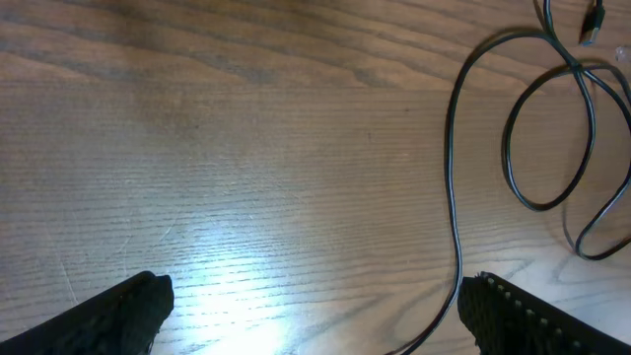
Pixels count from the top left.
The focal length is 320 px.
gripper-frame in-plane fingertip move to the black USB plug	Right: 26 cm, then up: 8 cm.
